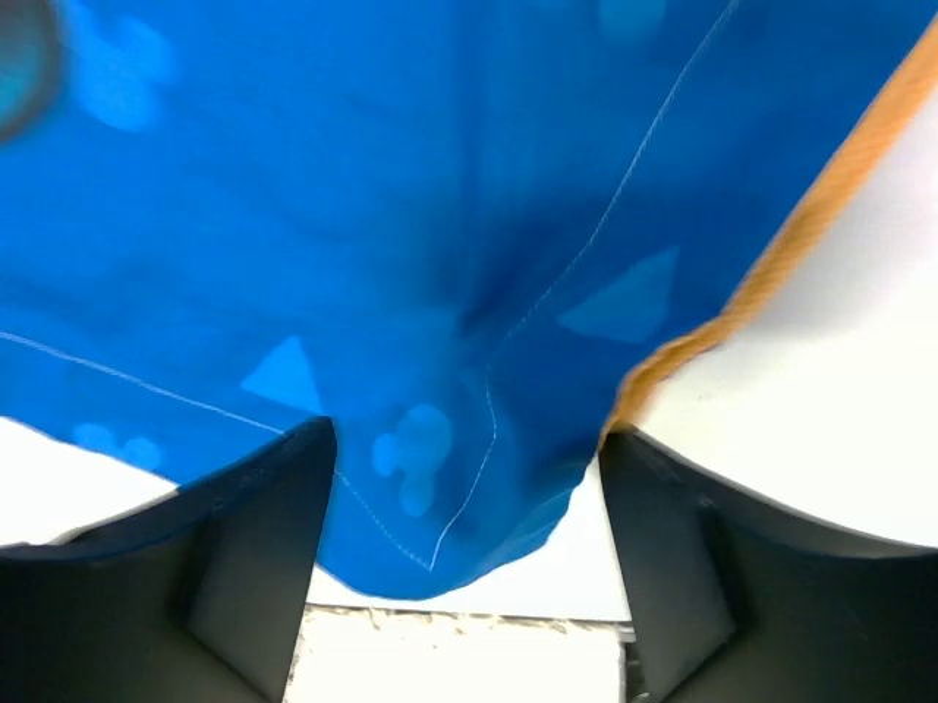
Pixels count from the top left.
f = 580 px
What's the along-axis gap between the gripper tips and the blue cloth at (418, 220)? Answer in cm. ~5.1 cm
left or right of the jaws: the blue cloth at (418, 220) left
